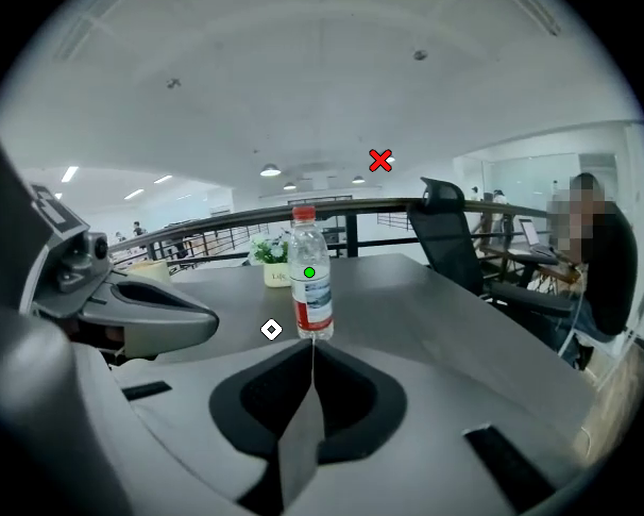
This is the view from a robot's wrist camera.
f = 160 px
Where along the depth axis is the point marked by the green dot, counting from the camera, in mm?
It's roughly 204 millimetres from the lens.
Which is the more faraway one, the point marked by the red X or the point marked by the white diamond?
The point marked by the red X is deeper.
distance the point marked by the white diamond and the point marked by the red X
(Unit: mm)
Somewhere around 4303 millimetres.
